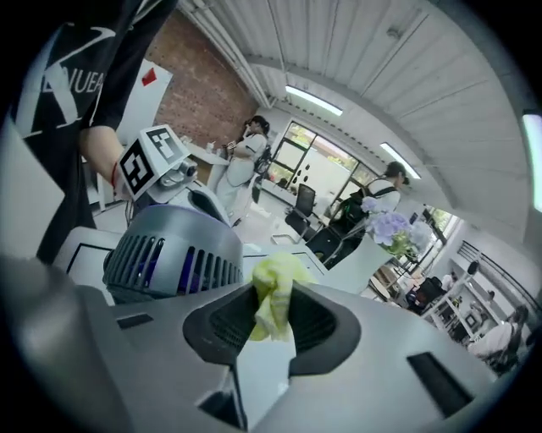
Which is at a greater distance from the camera, the point at (301, 172) or the point at (174, 123)?
=> point at (301, 172)
Locate the cloth and estimate the distance from the camera (metres).
=> (275, 296), 0.08 m
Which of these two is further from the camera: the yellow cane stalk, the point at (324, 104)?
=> Yellow cane stalk not found.
Depth of the point at (287, 206) from the viewer? Use metres.
=> 4.03
